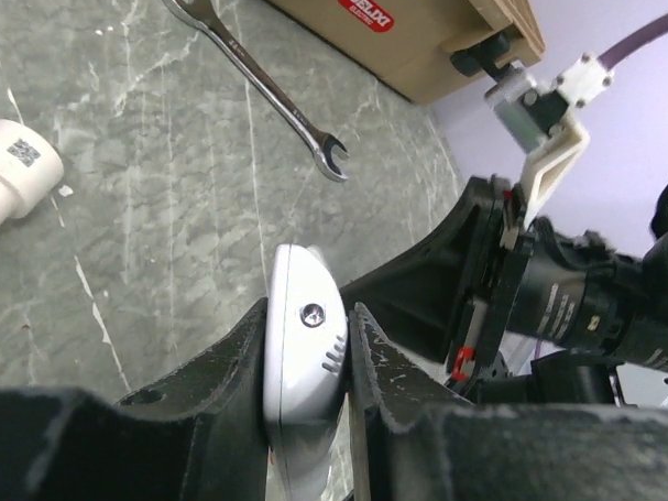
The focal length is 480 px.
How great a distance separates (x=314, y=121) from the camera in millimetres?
471

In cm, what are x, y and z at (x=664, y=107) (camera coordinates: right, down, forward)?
(41.5, -18.0, 59.0)

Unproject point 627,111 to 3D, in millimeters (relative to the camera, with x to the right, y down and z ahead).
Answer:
(383, -181, 613)

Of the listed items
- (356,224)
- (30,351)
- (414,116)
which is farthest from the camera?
(414,116)

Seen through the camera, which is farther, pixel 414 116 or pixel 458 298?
pixel 414 116

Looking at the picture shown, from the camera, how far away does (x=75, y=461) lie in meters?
0.038

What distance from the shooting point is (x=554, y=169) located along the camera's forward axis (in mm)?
225

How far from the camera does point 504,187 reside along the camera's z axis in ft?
0.847

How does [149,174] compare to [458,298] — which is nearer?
[458,298]

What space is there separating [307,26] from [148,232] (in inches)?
13.02

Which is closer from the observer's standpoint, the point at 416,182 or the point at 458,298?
the point at 458,298

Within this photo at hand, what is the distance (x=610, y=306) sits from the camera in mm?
230

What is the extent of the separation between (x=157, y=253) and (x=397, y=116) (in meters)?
0.421

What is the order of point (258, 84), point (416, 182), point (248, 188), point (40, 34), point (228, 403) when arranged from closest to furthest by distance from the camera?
point (228, 403) < point (40, 34) < point (248, 188) < point (258, 84) < point (416, 182)

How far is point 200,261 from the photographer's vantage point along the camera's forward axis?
315 millimetres

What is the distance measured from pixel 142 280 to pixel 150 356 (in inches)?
1.76

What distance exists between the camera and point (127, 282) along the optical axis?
27.1 centimetres

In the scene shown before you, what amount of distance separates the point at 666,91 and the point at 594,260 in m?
0.491

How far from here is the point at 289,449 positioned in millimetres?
111

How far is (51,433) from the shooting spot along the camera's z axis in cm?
3.4

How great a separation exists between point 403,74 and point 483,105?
0.184m

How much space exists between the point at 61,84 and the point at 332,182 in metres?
0.244

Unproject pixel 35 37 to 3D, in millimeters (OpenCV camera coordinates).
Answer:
(-175, -125, 277)
